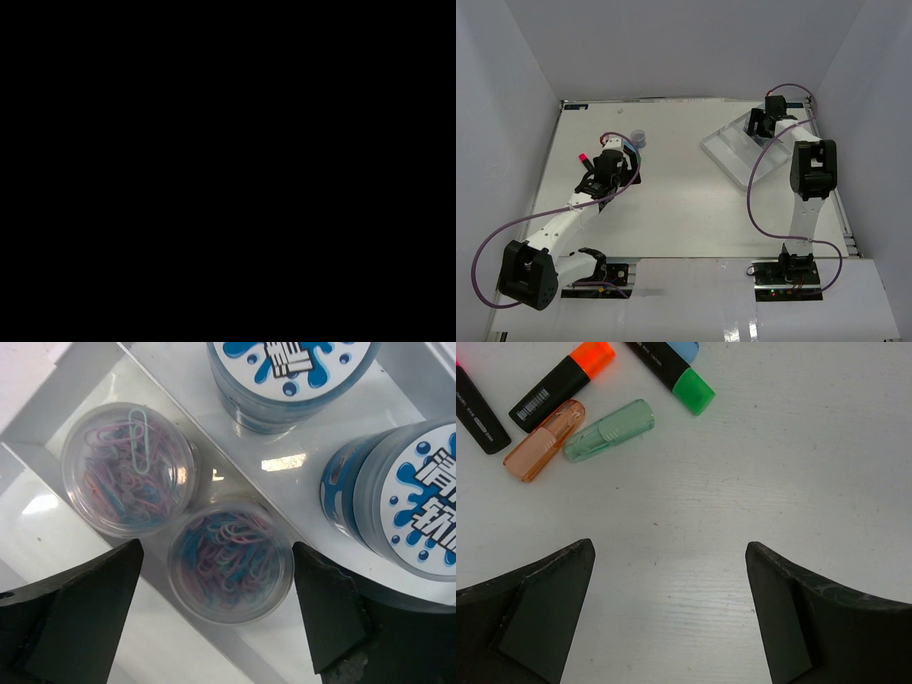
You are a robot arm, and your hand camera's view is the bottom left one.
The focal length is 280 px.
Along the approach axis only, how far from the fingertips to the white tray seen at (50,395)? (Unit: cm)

6.0 cm.

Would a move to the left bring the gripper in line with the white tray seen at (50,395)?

Yes.

